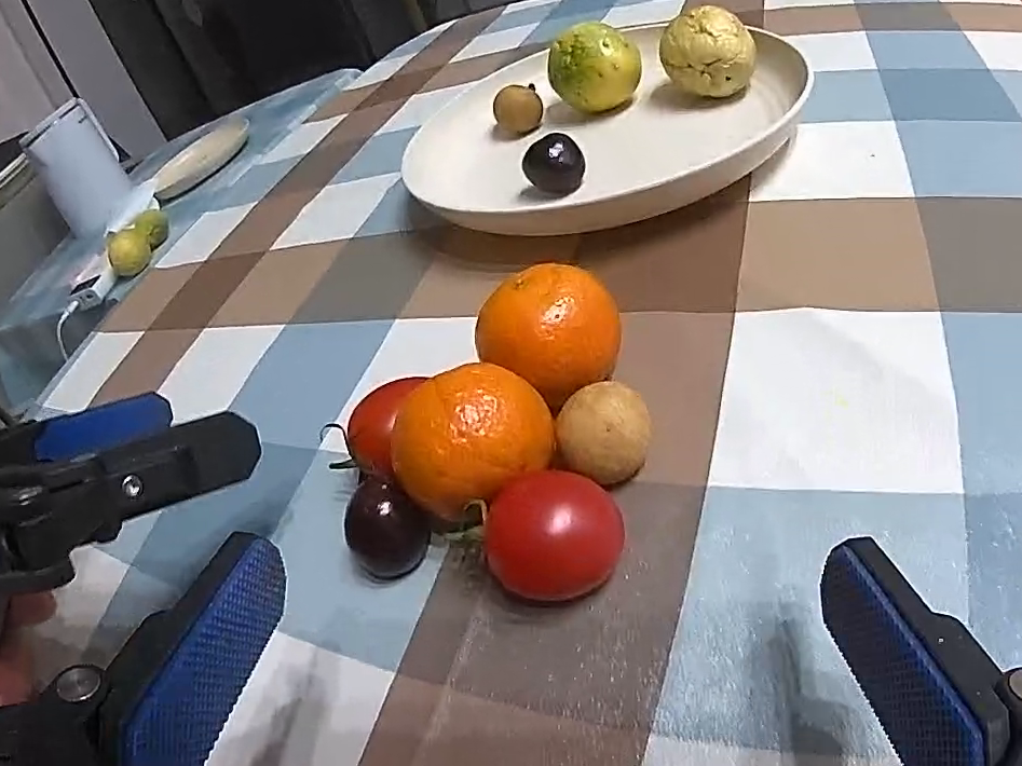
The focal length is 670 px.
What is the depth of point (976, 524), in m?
0.133
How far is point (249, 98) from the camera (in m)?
2.506
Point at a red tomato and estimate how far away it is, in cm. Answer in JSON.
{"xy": [553, 529], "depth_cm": 14.2}
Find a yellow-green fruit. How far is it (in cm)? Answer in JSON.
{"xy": [595, 62], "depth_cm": 30.8}
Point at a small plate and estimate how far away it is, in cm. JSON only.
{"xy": [661, 153], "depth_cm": 28.9}
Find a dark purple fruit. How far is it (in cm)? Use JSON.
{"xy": [385, 529], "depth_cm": 16.5}
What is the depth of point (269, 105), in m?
1.064
